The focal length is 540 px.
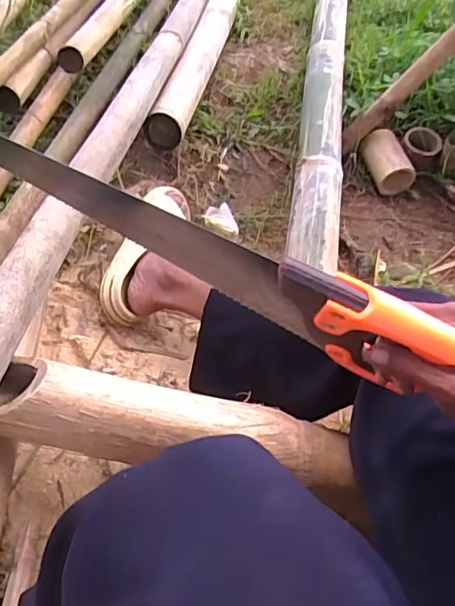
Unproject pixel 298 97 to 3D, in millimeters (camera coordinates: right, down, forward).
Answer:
(159, -462, 1188)

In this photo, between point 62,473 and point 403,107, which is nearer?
point 62,473

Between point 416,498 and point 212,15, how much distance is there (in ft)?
3.854

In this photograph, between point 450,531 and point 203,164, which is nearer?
point 450,531

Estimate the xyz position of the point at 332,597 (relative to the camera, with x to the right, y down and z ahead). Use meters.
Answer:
(0.038, 0.109, 0.207)

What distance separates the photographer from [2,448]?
0.602 metres

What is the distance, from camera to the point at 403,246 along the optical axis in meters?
1.035

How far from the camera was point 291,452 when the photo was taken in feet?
1.978

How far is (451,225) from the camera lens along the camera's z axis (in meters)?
1.082

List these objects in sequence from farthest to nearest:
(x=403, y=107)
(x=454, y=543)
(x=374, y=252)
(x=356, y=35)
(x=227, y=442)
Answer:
(x=356, y=35)
(x=403, y=107)
(x=374, y=252)
(x=454, y=543)
(x=227, y=442)

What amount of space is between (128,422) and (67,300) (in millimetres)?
324

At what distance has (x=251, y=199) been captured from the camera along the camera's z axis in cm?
106.5

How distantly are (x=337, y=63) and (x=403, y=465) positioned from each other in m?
0.905

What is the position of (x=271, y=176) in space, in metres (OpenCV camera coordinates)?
(0.091, -0.266, 1.119)

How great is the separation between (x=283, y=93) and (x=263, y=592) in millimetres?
1152

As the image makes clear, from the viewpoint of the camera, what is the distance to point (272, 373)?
74.0cm

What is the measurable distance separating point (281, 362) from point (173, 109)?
55.1 cm

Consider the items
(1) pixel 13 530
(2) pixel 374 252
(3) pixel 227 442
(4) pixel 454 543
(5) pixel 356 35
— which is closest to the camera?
(3) pixel 227 442

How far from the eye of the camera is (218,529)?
0.682 feet

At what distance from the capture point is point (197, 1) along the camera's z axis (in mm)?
1262

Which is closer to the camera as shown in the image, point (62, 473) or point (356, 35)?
point (62, 473)

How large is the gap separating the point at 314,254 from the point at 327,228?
0.064 meters

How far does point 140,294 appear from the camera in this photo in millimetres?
787
